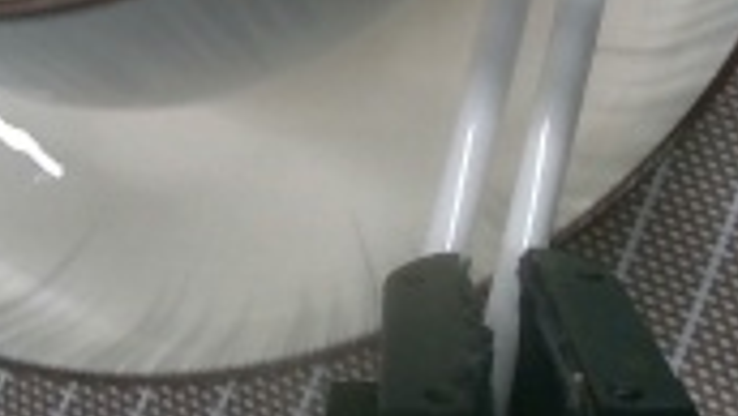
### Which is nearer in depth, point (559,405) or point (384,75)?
Point (559,405)

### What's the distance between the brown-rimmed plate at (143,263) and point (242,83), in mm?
44 millimeters

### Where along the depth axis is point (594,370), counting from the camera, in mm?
75 millimeters

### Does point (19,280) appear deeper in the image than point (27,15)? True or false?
True

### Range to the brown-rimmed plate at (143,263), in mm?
150 millimeters

